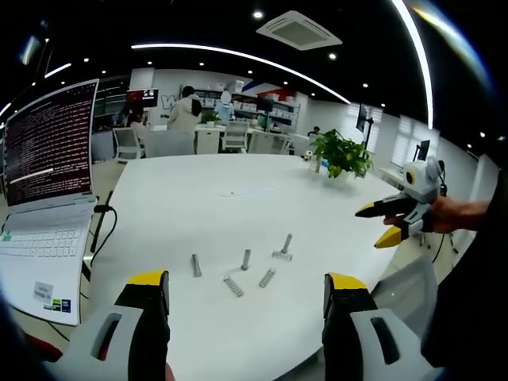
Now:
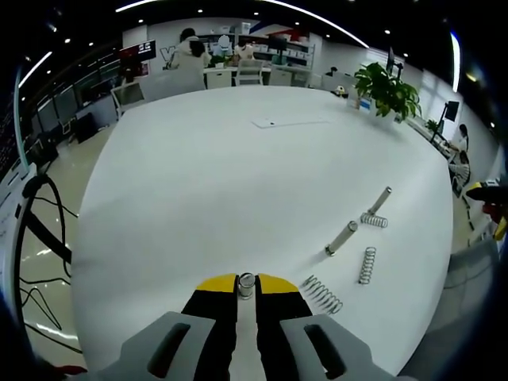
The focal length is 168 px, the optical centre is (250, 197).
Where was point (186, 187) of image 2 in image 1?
[172, 229]
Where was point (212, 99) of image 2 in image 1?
[196, 164]
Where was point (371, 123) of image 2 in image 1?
[325, 184]
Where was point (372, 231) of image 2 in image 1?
[280, 260]
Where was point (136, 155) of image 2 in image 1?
[140, 203]
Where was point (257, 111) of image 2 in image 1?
[226, 181]
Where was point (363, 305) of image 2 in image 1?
[261, 299]
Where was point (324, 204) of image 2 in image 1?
[248, 244]
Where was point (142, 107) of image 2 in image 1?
[141, 163]
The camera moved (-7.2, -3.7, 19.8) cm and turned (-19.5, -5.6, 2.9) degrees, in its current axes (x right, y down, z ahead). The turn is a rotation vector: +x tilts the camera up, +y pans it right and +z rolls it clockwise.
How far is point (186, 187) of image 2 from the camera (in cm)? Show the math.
In image 1: (172, 229)
Lens distortion: too large to triangulate
Depth ~ 24.9 cm
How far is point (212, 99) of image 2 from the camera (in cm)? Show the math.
In image 1: (196, 164)
Lens distortion: too large to triangulate
Depth ~ 60.8 cm
